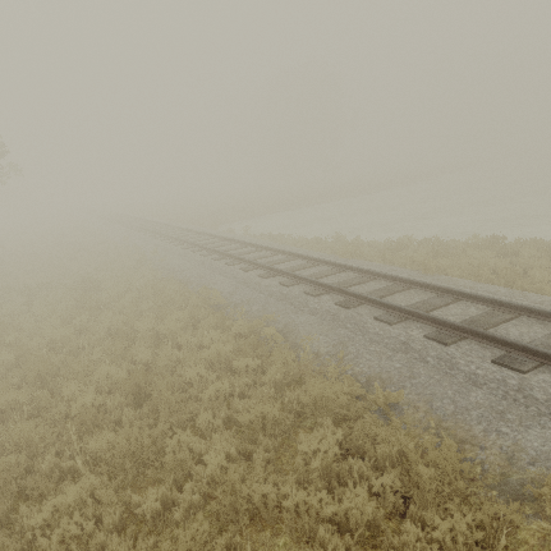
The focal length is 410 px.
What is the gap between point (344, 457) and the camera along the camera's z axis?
5837 millimetres

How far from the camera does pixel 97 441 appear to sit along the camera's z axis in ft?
18.2

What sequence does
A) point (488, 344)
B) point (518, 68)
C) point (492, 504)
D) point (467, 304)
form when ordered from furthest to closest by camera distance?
point (518, 68), point (467, 304), point (488, 344), point (492, 504)

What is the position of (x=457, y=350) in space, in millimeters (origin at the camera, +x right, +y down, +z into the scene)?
(2936, 1238, 7115)

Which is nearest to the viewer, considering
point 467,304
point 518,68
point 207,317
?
point 467,304

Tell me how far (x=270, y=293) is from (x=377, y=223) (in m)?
16.8

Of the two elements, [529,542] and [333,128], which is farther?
[333,128]

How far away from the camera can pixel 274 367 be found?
751 centimetres

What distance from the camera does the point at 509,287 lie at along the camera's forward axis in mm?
10968

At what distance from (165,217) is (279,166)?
29.5 metres

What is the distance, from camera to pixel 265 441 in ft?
19.0

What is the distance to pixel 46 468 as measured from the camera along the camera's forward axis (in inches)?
215

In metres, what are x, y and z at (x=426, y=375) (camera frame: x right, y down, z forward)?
(2.32, 1.56, 6.74)

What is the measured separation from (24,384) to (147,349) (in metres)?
2.50

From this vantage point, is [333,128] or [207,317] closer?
[207,317]

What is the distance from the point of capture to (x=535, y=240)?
14314mm

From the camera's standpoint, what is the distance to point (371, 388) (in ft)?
22.2

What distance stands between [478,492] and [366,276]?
22.8ft

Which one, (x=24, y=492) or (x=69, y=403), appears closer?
(x=24, y=492)

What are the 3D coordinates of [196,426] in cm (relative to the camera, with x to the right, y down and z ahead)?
(-122, 228, 610)
